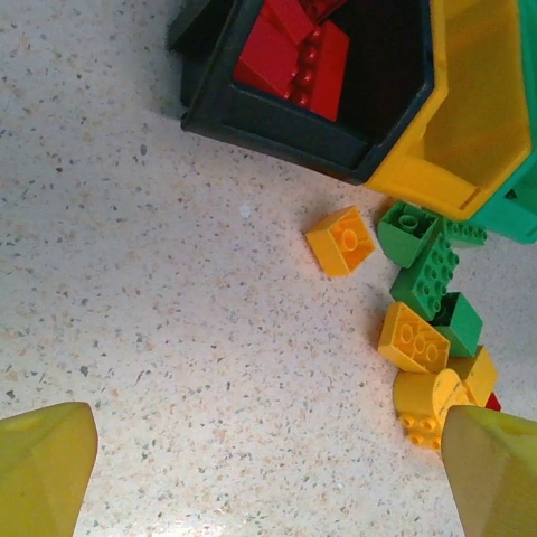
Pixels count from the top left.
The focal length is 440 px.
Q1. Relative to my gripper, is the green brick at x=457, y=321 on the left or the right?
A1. Right.

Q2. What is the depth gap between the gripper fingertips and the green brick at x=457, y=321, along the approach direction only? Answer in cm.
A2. ~19.1 cm.

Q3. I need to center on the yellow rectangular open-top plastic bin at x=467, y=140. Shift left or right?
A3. Right.

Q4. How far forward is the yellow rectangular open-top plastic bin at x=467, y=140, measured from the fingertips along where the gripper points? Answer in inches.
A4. ~10.8 in.

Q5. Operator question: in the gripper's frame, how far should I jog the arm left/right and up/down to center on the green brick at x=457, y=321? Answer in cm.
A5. 13.3 cm to the right; 10.1 cm down.

